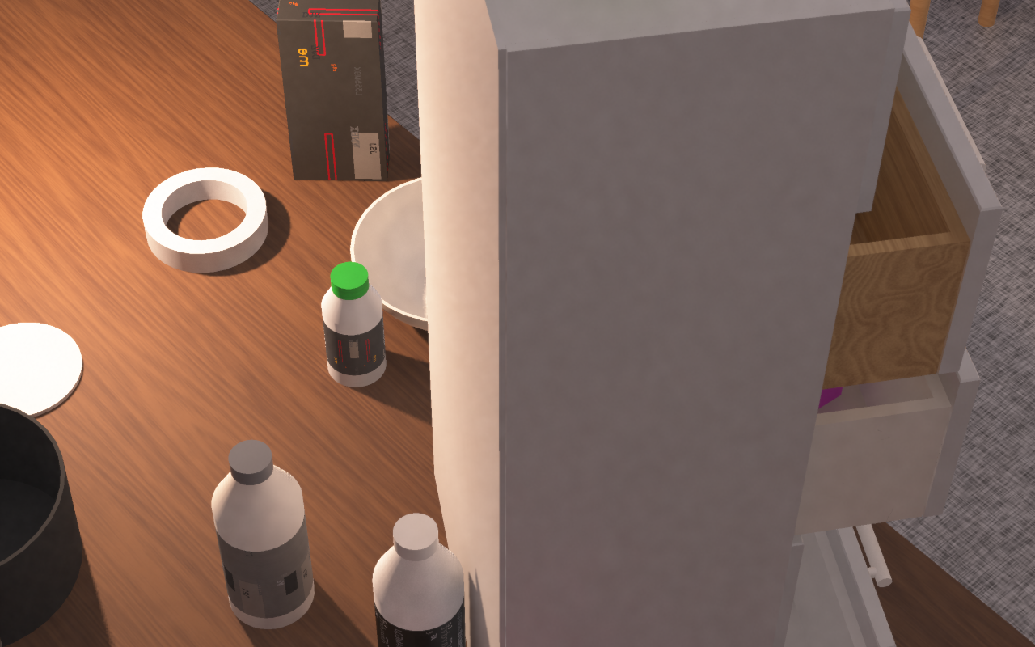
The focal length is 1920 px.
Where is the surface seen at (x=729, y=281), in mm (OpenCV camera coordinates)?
(106, -21, 953)

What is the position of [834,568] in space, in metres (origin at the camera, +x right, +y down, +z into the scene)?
(0.221, 0.170, 1.335)

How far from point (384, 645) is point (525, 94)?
60.5 centimetres

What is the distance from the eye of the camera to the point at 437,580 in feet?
4.218

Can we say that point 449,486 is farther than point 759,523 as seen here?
Yes

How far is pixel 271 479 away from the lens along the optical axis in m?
1.337

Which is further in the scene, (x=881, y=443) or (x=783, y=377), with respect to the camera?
(x=881, y=443)

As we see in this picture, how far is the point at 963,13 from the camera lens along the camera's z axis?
3207 mm

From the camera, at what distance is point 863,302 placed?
1000 mm

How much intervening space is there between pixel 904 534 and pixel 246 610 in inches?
50.56

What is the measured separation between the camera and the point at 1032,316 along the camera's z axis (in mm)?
2746

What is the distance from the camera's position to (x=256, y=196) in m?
1.703

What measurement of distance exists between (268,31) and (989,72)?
5.194ft

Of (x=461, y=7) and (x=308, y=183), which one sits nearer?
(x=461, y=7)

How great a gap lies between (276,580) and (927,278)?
0.587 metres

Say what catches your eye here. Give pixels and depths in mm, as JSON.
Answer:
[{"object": "bottle", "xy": [419, 589], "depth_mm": 1282}]

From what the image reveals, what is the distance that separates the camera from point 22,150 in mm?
1776

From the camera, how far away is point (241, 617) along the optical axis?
1428mm
